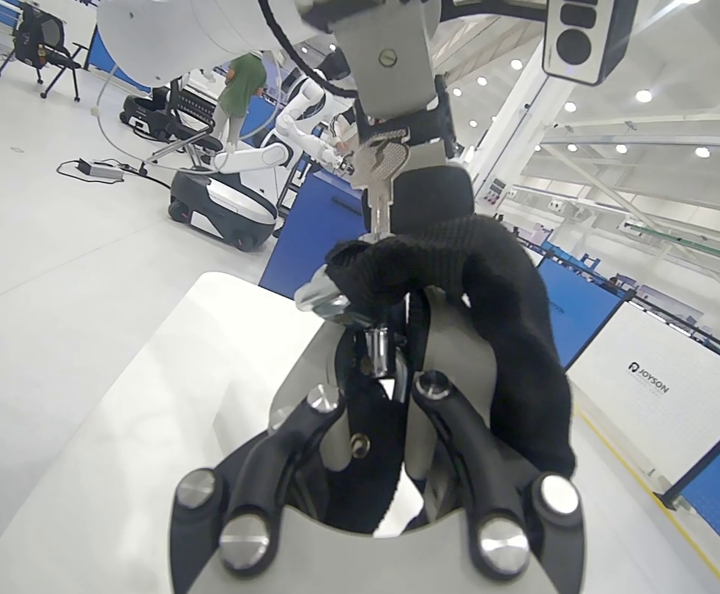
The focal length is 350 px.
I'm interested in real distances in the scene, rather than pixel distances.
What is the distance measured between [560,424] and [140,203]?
297.5 centimetres

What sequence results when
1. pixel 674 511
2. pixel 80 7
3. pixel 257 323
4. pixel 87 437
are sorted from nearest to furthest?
pixel 87 437
pixel 257 323
pixel 674 511
pixel 80 7

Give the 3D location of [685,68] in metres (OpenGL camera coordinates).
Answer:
(4.146, 2.912, -4.143)

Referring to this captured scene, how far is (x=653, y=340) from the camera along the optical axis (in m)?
3.022

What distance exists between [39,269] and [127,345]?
544 mm

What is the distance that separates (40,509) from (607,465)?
125.40 inches

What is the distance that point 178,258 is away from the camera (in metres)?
2.120

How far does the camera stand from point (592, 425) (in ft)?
9.813

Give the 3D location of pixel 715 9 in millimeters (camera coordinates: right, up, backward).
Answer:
(3788, 3085, -3325)

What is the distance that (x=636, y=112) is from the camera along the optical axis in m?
5.119

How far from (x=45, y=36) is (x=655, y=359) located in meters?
6.591

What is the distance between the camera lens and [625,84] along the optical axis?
16.232ft

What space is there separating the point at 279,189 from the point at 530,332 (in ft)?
9.821

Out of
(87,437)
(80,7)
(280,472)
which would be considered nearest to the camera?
(280,472)

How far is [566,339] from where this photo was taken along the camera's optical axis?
385.5 centimetres

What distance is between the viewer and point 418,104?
0.165 metres

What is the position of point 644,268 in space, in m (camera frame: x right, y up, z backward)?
(4.438, 0.438, -5.231)

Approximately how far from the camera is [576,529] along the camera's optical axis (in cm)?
6.1

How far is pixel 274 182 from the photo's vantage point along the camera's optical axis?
2.780 metres

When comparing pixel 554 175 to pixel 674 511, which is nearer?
pixel 674 511

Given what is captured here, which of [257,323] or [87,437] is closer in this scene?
[87,437]

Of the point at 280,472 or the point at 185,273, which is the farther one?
the point at 185,273

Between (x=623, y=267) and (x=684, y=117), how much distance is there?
2.209m
